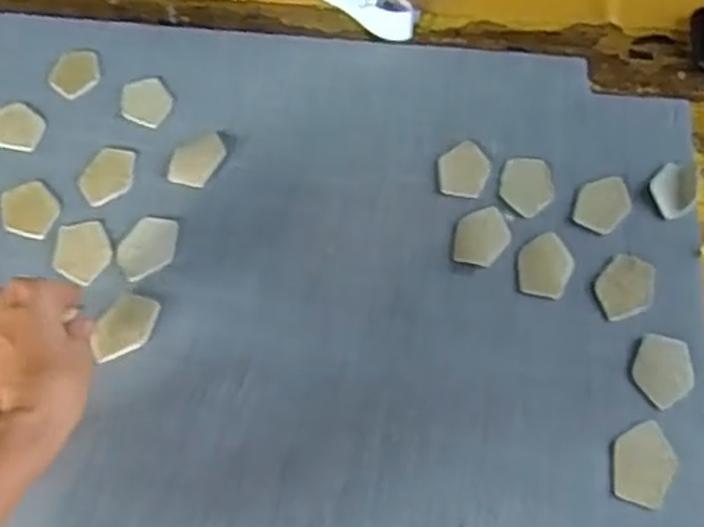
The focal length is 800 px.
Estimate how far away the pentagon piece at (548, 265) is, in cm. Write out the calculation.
Edges: (548, 231), (548, 300)
Real size ≈ 4.9 cm
Size in pixels = 300 - 231 = 69 px
Distance from the camera = focal length * real size / size in pixels = 800 * 4.9 / 69 = 56.8 cm
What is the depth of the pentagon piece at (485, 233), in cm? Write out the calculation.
Edges: (481, 208), (481, 268)
Real size ≈ 4.5 cm
Size in pixels = 268 - 208 = 60 px
Distance from the camera = focal length * real size / size in pixels = 800 * 4.5 / 60 = 60.0 cm
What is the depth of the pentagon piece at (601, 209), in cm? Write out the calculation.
Edges: (572, 205), (632, 205)
Real size ≈ 4.5 cm
Size in pixels = 632 - 572 = 60 px
Distance from the camera = focal length * real size / size in pixels = 800 * 4.5 / 60 = 60.0 cm
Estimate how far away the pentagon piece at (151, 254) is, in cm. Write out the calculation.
Edges: (146, 216), (146, 278)
Real size ≈ 4.5 cm
Size in pixels = 278 - 216 = 62 px
Distance from the camera = focal length * real size / size in pixels = 800 * 4.5 / 62 = 58.1 cm
